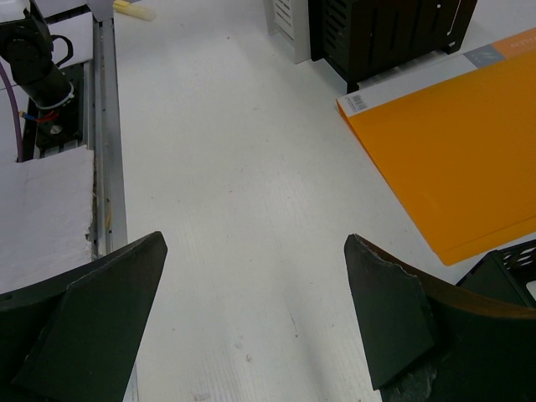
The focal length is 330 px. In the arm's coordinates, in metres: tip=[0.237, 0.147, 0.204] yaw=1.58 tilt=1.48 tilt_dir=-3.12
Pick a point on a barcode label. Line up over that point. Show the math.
Barcode label: at (356, 102)
Spot straight below the gripper: (285, 336)
Gap right in the image ~ 0.103 m
Gap up in the image ~ 0.285 m
Image right, in the arm's axes = (cos(yaw), sin(yaw)) = (cos(1.58), sin(1.58)) = (-0.009, 1.000)
Image up, in the arm's axes = (-sin(yaw), cos(yaw)) = (-1.000, -0.009)
Move = gap right * image right + gap up * image up = 0.103 * (-0.009, 1.000) + 0.285 * (-1.000, -0.009) = (-0.286, 0.100) m
New position = tip + move = (0.237, 0.147) + (-0.286, 0.100) = (-0.049, 0.247) m
Length of the move = sqrt((-0.286)**2 + 0.100**2) = 0.303 m
Already lined up (within 0.02 m)? 0.303 >= 0.02, so no
